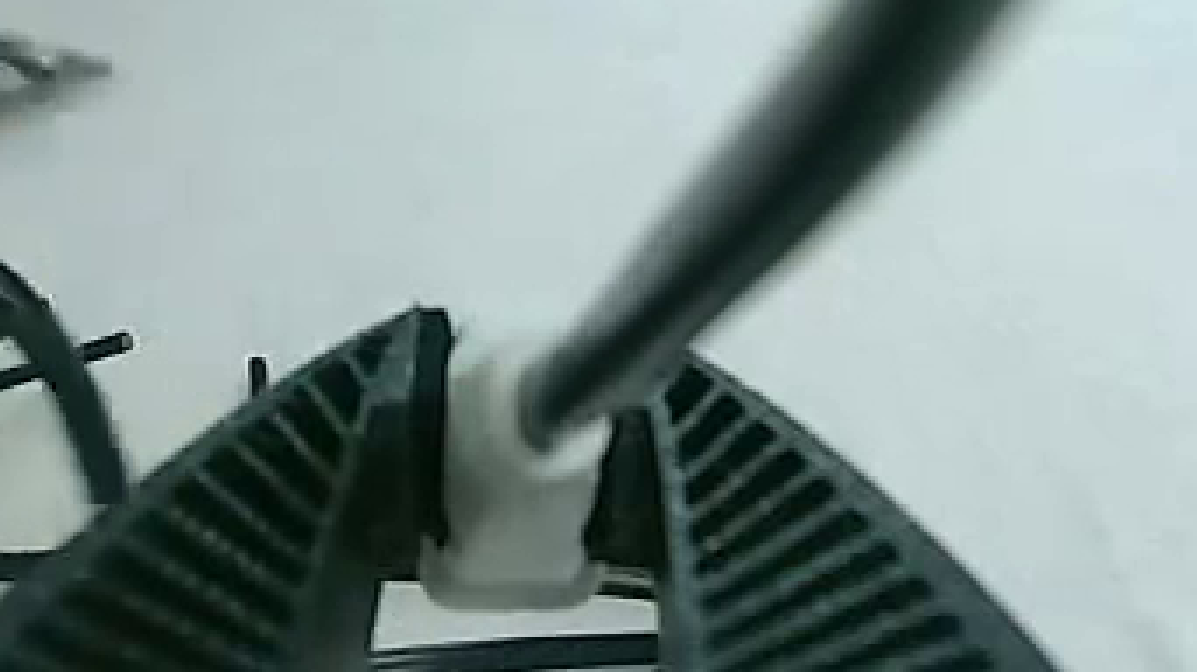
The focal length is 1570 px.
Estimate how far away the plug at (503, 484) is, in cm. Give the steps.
Real span ≈ 1.2 cm
Endpoints: (444, 476), (596, 499)
Apparent span = √((596 − 444)² + (499 − 476)²) = 154 px
Distance from the camera = focal length × real span ÷ apparent span = 1570 × 1.2 ÷ 154 = 12.2 cm
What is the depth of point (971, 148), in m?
0.329
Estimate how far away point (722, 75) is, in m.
0.356
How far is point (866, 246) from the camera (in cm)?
31.5
